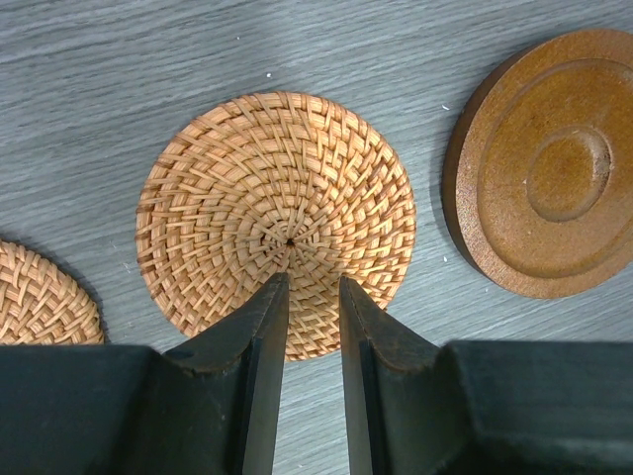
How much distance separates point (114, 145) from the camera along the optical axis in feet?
0.434

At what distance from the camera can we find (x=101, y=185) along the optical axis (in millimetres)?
135

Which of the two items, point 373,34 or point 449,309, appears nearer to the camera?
point 373,34

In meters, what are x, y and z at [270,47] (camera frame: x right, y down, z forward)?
(-0.016, -0.066, 0.133)

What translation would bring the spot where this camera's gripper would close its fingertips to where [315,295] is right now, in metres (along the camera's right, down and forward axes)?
(0.001, 0.006, 0.007)

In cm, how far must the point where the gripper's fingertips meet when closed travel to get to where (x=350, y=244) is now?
2.1

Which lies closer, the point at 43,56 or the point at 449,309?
the point at 43,56

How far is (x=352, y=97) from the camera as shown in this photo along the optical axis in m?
0.143

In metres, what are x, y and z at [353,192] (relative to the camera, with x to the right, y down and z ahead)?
(0.014, -0.017, 0.146)

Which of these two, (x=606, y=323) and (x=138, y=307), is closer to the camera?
(x=138, y=307)

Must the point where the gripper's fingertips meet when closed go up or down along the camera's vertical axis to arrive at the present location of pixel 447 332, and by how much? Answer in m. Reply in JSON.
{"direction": "down", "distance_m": 0.027}

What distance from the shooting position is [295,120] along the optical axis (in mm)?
136

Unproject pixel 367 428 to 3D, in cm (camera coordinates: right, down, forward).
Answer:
(0.9, 3.3, 6.7)

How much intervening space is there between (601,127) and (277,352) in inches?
6.21

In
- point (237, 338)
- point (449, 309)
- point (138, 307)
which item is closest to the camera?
point (237, 338)

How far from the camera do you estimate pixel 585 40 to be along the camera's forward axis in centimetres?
14.4

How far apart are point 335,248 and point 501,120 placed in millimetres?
81

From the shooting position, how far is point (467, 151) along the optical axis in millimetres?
147

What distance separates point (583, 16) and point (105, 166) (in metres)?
0.190

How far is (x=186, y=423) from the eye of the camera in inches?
1.83

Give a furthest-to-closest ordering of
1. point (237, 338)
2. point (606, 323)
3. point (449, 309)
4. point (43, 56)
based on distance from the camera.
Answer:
point (606, 323) > point (449, 309) > point (43, 56) > point (237, 338)

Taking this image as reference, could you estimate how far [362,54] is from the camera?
0.459ft

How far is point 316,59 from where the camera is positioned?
5.42 inches

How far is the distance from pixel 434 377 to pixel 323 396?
148mm

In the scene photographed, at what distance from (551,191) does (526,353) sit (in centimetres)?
15.8

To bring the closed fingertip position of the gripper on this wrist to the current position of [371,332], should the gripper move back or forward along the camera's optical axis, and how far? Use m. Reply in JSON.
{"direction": "back", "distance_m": 0.061}

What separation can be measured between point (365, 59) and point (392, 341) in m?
0.105
